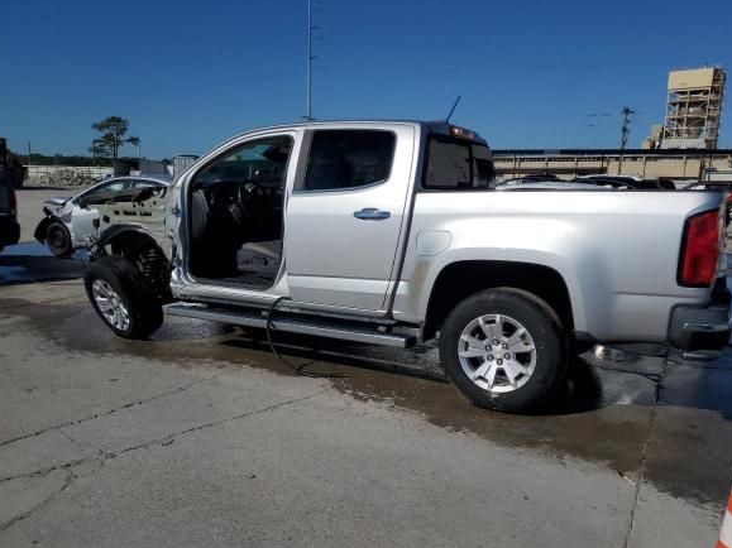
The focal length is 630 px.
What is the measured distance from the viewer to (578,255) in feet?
12.5

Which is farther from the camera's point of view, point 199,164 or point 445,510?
point 199,164

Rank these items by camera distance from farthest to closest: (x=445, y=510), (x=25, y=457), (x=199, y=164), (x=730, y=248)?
(x=730, y=248) → (x=199, y=164) → (x=25, y=457) → (x=445, y=510)

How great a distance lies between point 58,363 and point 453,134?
385cm

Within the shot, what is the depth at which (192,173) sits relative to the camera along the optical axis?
5526mm

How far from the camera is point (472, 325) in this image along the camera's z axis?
4.22 meters

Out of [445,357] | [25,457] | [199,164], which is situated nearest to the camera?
[25,457]

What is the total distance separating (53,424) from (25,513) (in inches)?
44.4

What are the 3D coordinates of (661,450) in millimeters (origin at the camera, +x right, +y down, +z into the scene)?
(1776, 1059, 3734)

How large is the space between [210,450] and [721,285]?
3.46 metres

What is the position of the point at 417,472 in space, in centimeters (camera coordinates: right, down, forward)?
(28, 108, 340)

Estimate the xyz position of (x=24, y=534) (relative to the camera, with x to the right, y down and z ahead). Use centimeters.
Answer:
(-151, 116, 279)

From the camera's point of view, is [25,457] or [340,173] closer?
[25,457]

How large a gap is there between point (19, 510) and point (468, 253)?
289 centimetres

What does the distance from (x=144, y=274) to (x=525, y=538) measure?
183 inches

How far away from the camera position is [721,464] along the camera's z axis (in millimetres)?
3549

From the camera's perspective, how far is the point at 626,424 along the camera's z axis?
415 cm

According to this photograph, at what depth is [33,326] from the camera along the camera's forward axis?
22.4 ft

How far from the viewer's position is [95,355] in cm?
566

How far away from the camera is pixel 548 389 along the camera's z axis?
4.03 metres

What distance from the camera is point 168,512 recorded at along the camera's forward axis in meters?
2.98

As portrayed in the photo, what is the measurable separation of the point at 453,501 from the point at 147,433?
1955mm

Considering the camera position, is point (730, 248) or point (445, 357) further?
point (730, 248)
